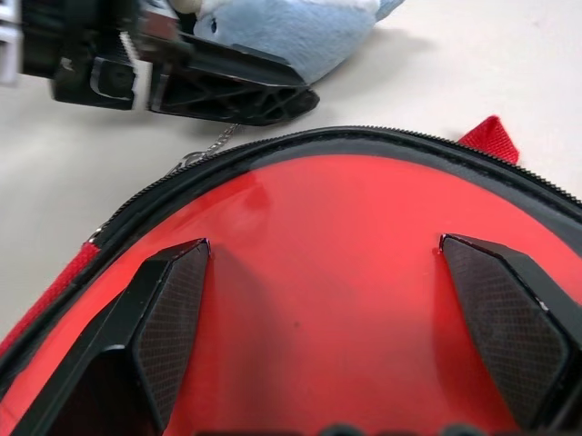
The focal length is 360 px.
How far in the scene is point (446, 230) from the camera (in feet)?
0.361

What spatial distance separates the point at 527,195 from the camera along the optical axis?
11.7cm

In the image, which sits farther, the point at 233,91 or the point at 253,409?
the point at 233,91

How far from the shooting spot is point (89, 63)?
122mm

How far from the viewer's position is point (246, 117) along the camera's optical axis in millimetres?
143

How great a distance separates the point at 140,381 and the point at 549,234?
121 millimetres

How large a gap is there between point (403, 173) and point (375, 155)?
0.038 ft

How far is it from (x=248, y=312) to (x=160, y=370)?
3.3cm

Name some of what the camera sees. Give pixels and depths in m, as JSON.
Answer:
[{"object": "paddle", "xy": [363, 273], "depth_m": 0.103}]

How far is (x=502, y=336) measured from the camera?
2.88 inches

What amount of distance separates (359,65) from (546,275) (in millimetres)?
160

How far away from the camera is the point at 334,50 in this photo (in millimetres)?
163

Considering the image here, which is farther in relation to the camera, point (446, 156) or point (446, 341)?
point (446, 156)

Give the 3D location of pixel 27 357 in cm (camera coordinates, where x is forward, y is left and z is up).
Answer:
(10.3, 7.4, -4.1)

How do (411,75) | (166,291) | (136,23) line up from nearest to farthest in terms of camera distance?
(166,291), (136,23), (411,75)

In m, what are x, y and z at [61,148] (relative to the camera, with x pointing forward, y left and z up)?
(0.179, 0.113, 0.035)

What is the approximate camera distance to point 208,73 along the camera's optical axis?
4.63 inches

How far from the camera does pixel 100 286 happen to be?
10.9cm
